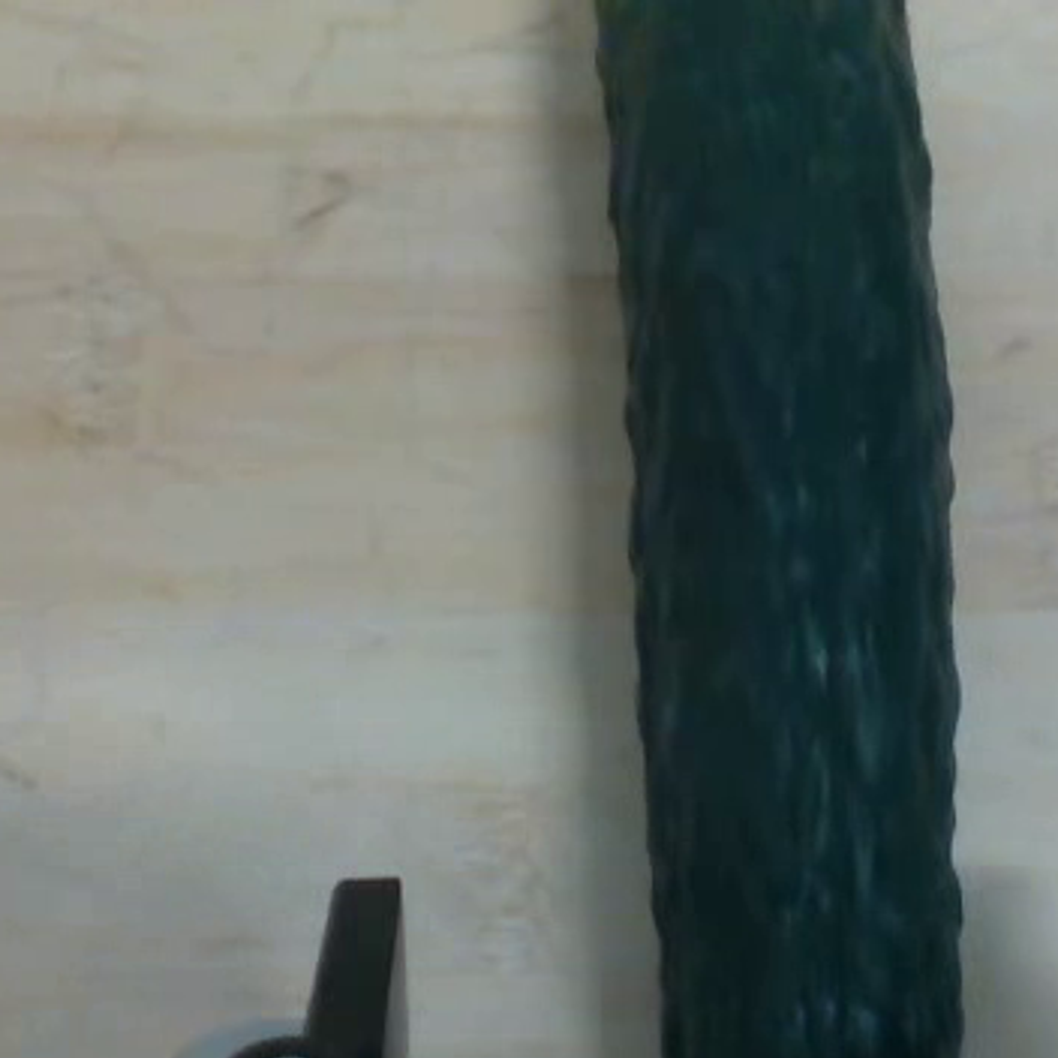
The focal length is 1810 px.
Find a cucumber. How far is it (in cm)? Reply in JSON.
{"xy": [801, 665], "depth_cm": 19.9}
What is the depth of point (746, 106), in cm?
21.4
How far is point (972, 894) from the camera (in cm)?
23.1
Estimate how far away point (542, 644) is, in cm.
23.9
